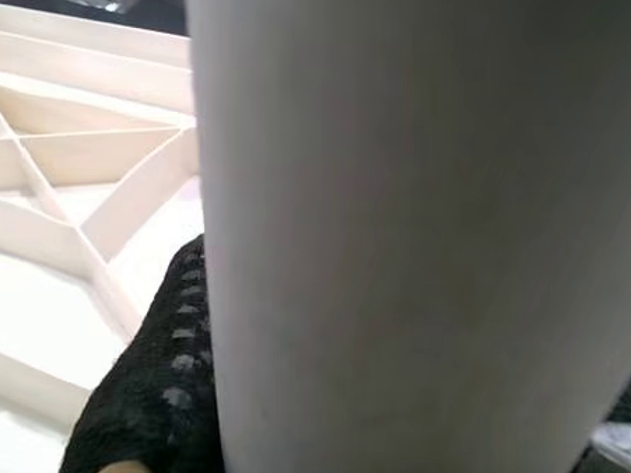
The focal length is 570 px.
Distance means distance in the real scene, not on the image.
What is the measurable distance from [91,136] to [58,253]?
62 mm

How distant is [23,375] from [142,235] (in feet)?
0.249

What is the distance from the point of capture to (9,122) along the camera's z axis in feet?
0.931

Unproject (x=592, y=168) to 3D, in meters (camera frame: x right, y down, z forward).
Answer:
(0.020, -0.005, 0.043)

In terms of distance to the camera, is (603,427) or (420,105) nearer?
(420,105)

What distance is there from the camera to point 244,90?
0.152 ft

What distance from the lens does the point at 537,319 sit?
1.98 inches

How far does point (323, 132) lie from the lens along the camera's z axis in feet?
0.144

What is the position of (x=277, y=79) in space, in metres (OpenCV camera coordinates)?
(-0.003, -0.012, 0.044)

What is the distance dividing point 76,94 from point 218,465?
297mm

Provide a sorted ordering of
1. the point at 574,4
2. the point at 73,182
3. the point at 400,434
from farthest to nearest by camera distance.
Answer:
1. the point at 73,182
2. the point at 400,434
3. the point at 574,4

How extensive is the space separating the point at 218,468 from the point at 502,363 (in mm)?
31

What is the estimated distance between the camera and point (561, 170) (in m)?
0.042

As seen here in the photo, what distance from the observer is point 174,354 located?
63mm

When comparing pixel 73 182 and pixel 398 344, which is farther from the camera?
pixel 73 182

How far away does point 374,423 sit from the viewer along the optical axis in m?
0.057

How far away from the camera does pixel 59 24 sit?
12.84 inches

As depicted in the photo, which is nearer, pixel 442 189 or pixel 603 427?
pixel 442 189

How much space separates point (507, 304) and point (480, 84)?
19 mm

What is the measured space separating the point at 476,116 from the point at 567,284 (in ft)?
0.058

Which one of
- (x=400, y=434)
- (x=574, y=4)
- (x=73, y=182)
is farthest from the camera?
(x=73, y=182)

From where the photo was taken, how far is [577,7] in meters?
0.037

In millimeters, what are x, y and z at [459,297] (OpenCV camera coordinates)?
(12, 5, 48)
